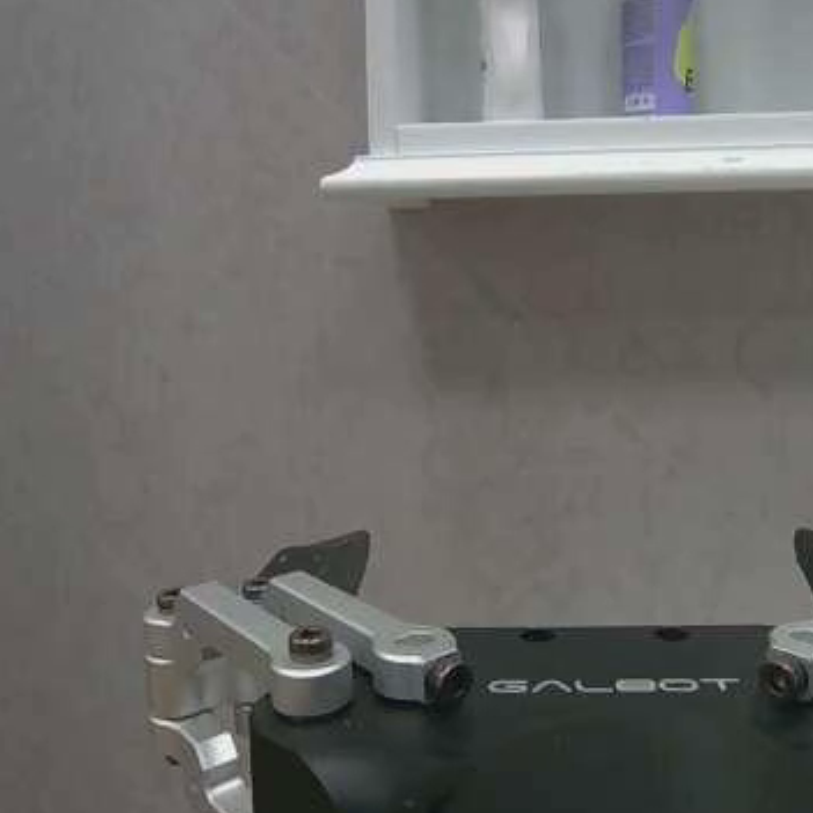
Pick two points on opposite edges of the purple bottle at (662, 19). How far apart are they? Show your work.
True size ≈ 4.2 cm
Opposite edges: (621, 21), (691, 19)
Apparent size = √((691 − 621)² + (21 − 19)²) = 70 px
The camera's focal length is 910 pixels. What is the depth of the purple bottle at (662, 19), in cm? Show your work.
Depth = focal length × true size / apparent size = 910 × 4.2 / 70 = 54.6 cm
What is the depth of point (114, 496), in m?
0.688
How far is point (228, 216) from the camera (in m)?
0.655
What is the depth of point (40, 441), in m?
0.692
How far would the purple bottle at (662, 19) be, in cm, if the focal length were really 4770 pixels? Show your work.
Depth = focal length × true size / apparent size = 4770 × 4.2 / 70 = 286.2 cm
